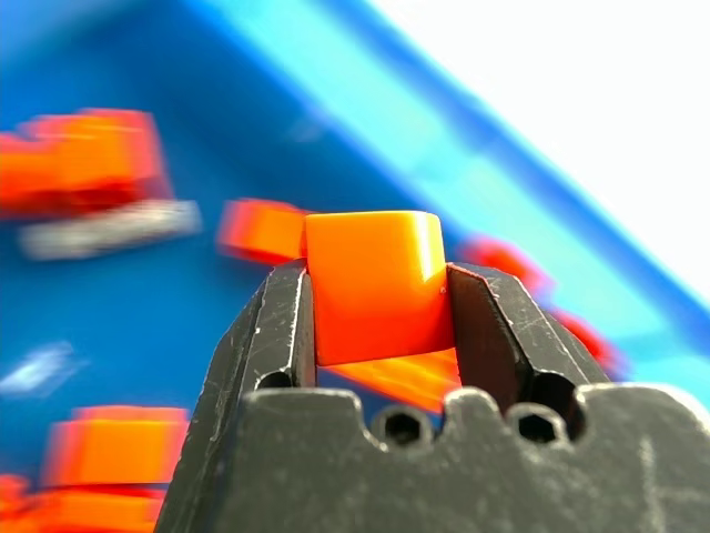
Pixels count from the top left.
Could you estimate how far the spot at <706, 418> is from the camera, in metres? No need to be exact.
about 0.05 metres

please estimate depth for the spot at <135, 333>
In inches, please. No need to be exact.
about 7 inches

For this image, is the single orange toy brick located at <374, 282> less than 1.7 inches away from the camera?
no

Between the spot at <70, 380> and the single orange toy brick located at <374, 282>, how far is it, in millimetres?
about 131 millimetres

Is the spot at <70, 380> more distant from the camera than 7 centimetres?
yes

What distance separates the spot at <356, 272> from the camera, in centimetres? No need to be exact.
about 9 centimetres

